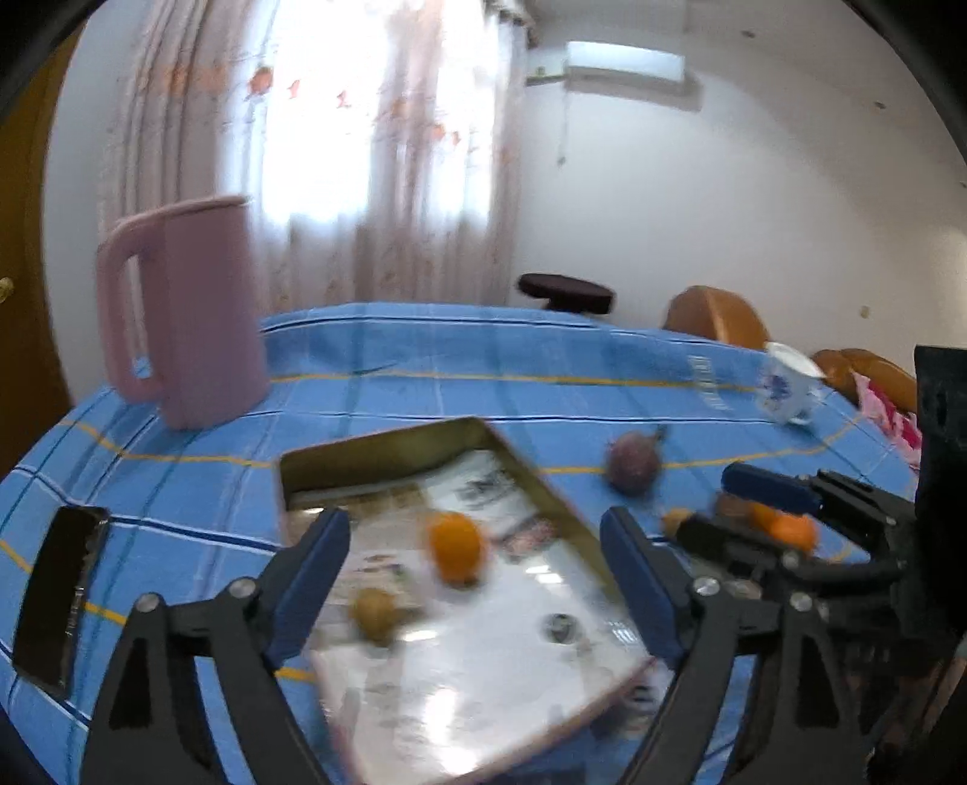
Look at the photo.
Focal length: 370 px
Question: 6 centimeters of clearance, enough for the orange?
Answer: Yes

Question: which one closer to camera, the orange or the tray?
Answer: orange

